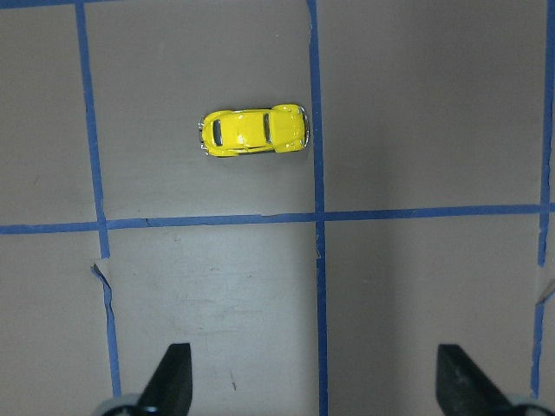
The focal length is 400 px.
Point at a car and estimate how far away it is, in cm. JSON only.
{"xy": [278, 129], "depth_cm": 40.8}
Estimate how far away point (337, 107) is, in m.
0.429
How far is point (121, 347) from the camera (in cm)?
46.6
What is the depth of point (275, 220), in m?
0.445
